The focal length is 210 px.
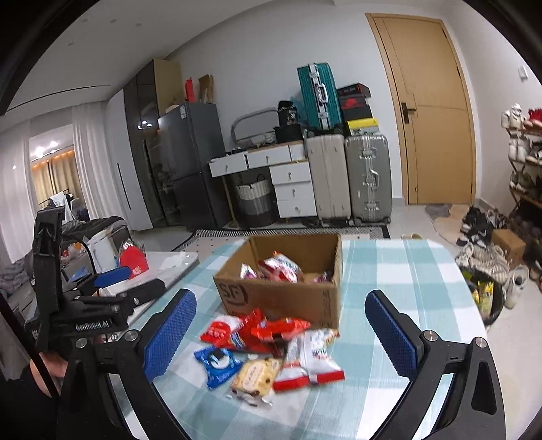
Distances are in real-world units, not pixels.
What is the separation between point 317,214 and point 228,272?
4.962ft

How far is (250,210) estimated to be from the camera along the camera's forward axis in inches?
78.50

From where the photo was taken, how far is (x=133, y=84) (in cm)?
169.0

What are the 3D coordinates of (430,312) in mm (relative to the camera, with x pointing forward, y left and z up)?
(255, -244, -128)

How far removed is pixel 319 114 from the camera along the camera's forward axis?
1444 millimetres

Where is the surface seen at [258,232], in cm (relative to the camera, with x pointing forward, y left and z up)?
(193.3, 19.3, 1.4)

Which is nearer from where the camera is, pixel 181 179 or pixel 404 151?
pixel 404 151

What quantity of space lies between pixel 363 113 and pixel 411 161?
2.438 ft

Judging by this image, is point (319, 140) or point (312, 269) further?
point (319, 140)

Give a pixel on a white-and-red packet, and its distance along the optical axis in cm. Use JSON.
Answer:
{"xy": [312, 364], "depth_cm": 19.8}

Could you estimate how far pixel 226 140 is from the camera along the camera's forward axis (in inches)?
86.17

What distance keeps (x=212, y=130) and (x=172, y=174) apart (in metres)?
0.66

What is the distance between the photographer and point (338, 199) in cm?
166.1

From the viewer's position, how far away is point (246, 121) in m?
2.00

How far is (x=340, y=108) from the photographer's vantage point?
144.1 cm

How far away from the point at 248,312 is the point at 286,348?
9.8 centimetres

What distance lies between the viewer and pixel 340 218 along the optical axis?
67.89 inches

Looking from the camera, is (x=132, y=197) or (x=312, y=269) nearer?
(x=312, y=269)
